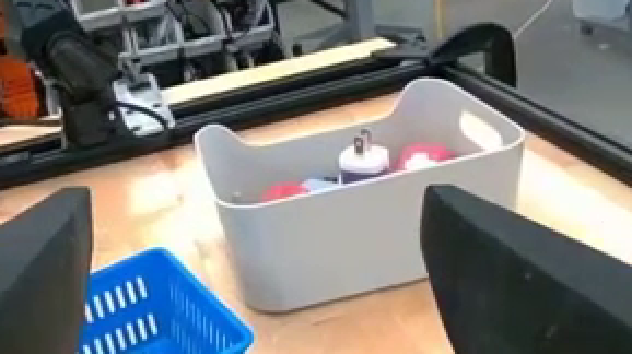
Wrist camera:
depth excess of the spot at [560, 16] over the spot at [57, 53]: 307.2 centimetres
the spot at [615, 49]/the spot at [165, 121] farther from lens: the spot at [615, 49]
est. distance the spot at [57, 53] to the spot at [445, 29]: 318.7 centimetres
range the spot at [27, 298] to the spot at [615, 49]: 342.8 centimetres
